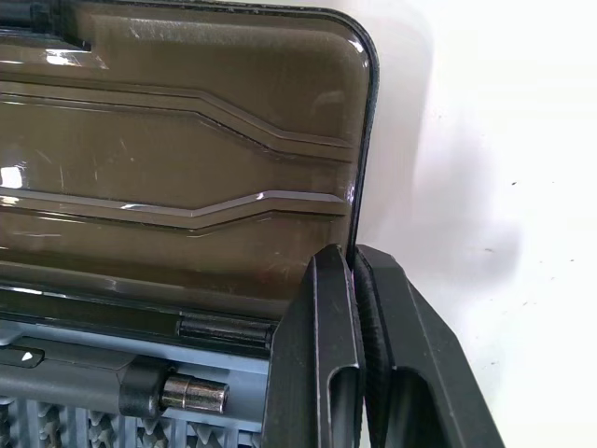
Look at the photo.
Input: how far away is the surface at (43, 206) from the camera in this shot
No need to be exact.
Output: 11 centimeters
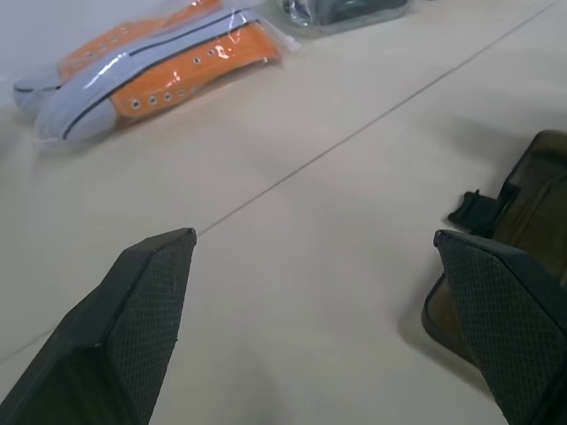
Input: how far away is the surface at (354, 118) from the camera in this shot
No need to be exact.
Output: 32 centimeters
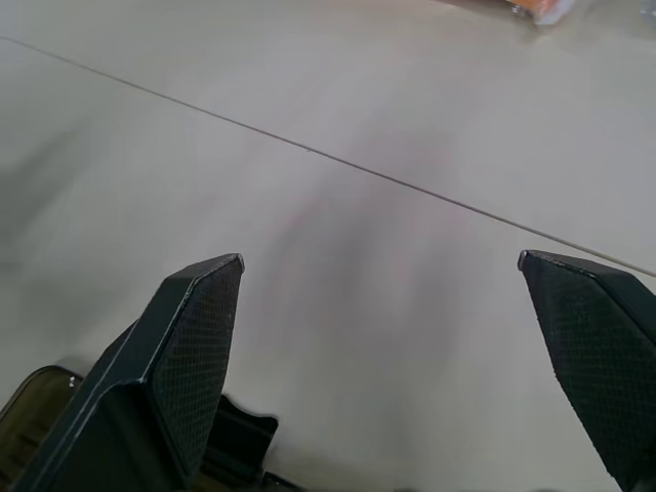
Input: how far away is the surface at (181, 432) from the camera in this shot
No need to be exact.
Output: 6 centimeters
